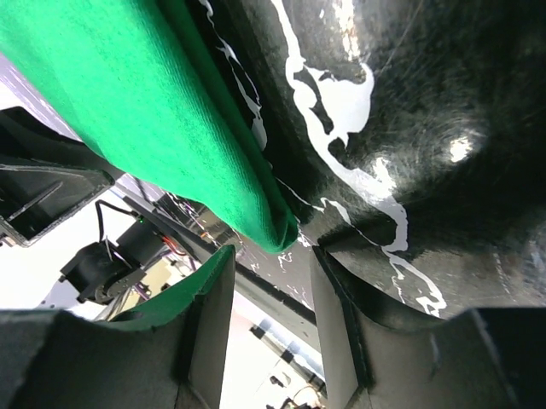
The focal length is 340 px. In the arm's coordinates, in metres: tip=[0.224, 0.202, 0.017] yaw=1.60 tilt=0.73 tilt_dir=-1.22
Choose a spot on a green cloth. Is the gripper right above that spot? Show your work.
Green cloth: at (125, 70)
Where the gripper would land: (292, 229)
Offset right in the picture: about -0.055 m
Offset up in the picture: about 0.071 m
Picture right, in the arm's axes = (cos(yaw), sin(yaw)) = (cos(1.60), sin(1.60)) = (-0.029, 1.000)
Picture up, in the arm's axes = (-sin(yaw), cos(yaw)) = (-1.000, -0.029)
Move = offset right * picture right + offset up * picture up = -0.055 * (-0.029, 1.000) + 0.071 * (-1.000, -0.029) = (-0.069, -0.057) m
New position = tip + move = (0.224, 0.202) + (-0.069, -0.057) = (0.155, 0.145) m
Distance to move = sqrt((-0.069)^2 + (-0.057)^2) = 0.089 m
Lined up (within 0.02 m)? 0.089 >= 0.02, so no
